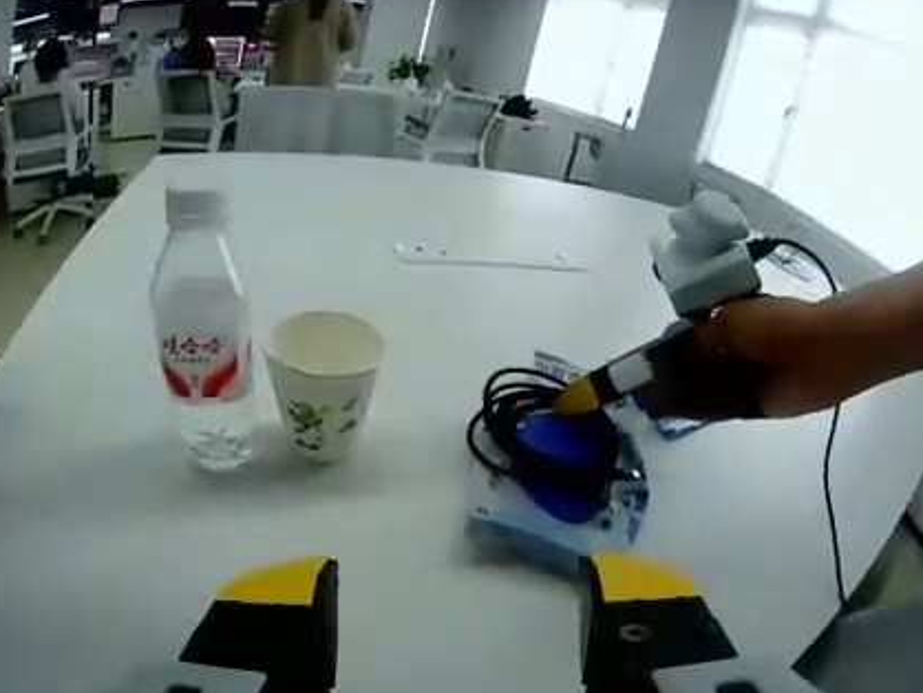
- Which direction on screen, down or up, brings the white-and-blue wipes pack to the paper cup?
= up
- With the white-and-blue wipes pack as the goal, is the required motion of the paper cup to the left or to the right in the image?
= right
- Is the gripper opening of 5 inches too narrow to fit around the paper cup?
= nope
